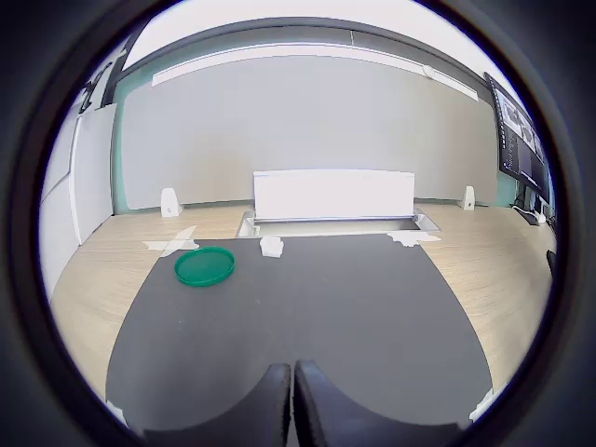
Input: Tell me which of the point at column 437, row 277 and the point at column 286, row 240 is more distant from the lens.
A. the point at column 286, row 240 B. the point at column 437, row 277
Output: A.
Input: What distance separates the point at column 186, row 325 from the camera?
A. 1.9 inches B. 8.8 inches C. 4.0 inches D. 19.2 inches
Output: B.
Input: the camera and the point at column 461, row 236 less than 20 inches apart?
A. Yes B. No
Output: A.
